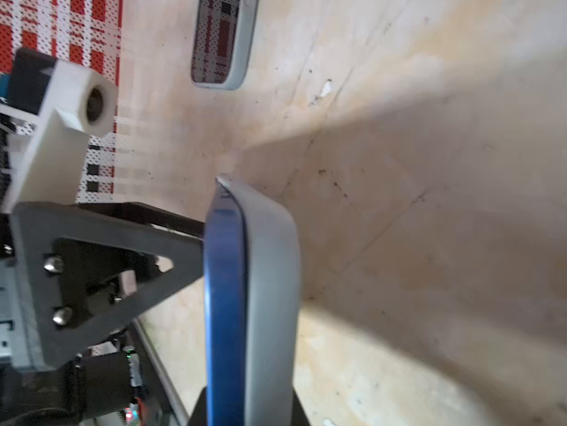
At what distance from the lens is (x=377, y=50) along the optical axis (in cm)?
13.0

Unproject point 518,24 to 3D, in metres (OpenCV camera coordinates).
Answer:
(0.063, -0.048, 0.097)

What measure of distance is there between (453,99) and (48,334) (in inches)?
6.74

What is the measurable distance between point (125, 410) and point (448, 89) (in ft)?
1.40

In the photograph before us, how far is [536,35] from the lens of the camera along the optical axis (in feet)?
0.31

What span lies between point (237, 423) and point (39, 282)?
0.351ft

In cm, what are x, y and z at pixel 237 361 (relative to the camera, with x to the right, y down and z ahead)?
(-0.9, 2.8, 6.0)

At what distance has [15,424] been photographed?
24.9cm

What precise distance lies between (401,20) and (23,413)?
1.258ft

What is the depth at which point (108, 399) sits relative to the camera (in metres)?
0.31

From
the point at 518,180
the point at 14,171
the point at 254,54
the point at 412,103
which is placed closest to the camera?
the point at 518,180

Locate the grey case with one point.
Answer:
(271, 318)

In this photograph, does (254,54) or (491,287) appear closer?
(491,287)

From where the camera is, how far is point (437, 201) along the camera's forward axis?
11.0 cm

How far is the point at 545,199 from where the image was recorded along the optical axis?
0.09 metres

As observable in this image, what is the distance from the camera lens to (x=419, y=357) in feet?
0.37

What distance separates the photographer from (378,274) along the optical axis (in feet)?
0.41

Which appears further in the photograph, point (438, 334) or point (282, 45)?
point (282, 45)
